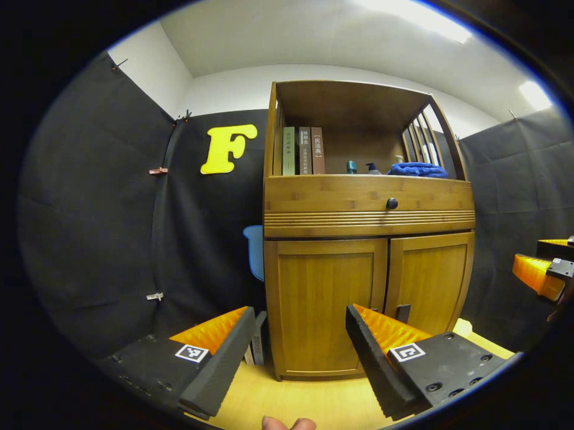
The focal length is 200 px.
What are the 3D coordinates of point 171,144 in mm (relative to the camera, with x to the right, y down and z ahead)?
(-679, -466, 896)

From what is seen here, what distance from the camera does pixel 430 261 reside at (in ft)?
1.157

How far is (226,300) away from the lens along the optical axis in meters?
0.838

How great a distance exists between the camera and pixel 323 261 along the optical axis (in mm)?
397

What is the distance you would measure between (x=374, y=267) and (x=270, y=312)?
0.877 feet

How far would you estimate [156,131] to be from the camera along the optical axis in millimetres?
781

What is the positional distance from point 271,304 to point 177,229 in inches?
27.59

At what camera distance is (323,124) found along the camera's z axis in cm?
77.2

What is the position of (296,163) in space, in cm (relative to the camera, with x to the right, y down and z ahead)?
(3.3, -20.6, 65.8)

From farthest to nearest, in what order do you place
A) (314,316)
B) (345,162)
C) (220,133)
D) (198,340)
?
(220,133), (345,162), (314,316), (198,340)

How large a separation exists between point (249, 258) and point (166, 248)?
438mm

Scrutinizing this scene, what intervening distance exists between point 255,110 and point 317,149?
61.1 centimetres

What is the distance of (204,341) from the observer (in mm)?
82

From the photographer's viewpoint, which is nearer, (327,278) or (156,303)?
(327,278)

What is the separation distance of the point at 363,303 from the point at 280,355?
28.5cm

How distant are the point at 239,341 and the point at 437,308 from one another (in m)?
0.532

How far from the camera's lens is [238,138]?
2.993 feet

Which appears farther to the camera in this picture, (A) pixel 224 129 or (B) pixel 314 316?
(A) pixel 224 129

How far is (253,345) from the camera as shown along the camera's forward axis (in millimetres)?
535

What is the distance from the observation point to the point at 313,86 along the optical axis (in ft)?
1.704

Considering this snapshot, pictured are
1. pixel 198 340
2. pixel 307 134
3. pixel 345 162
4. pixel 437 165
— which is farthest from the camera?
pixel 345 162

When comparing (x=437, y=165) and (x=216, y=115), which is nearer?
(x=437, y=165)

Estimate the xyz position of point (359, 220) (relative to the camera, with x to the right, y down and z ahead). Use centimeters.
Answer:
(15.4, 1.3, 38.6)
